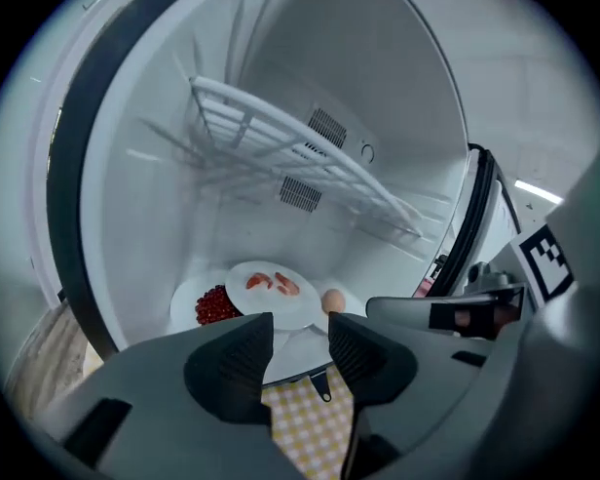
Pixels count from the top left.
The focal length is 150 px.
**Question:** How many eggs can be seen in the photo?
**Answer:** There is one egg.

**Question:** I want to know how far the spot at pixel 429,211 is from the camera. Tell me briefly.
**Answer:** It's 22.8 cm away.

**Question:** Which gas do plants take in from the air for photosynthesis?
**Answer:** Plants take in carbon dioxide for photosynthesis.

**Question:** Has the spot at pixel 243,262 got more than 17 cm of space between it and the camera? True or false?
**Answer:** True.

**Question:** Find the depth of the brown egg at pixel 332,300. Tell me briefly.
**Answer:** The brown egg at pixel 332,300 sits about 24.1 cm away.

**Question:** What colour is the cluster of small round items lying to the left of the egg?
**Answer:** The small round items are dark red.

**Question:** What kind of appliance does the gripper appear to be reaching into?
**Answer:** A fridge or freezer

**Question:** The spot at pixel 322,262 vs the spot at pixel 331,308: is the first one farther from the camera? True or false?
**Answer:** True.

